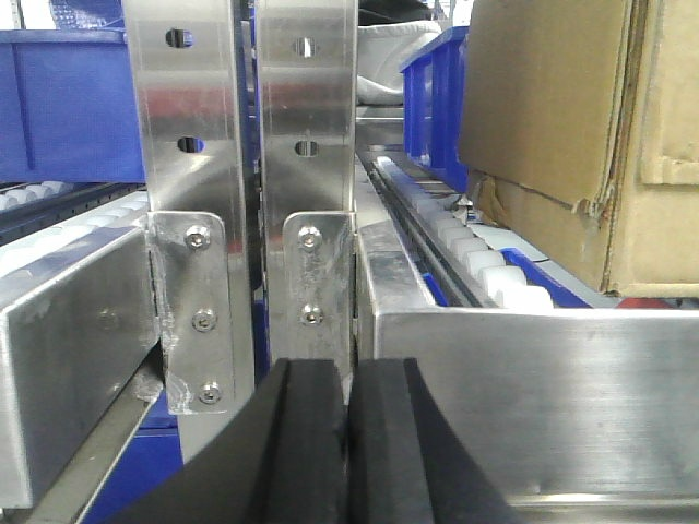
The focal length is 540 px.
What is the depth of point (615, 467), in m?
0.188
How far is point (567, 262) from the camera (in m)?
0.327
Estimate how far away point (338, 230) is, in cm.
30.1
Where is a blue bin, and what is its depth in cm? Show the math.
Location: (69, 130)
Edges: (72, 31), (72, 181)
Apparent size = 181 − 31 = 150 px
Real size ≈ 19.1 cm
Distance from the camera = focal length × real size / apparent size = 540 × 19.1 / 150 = 68.8 cm
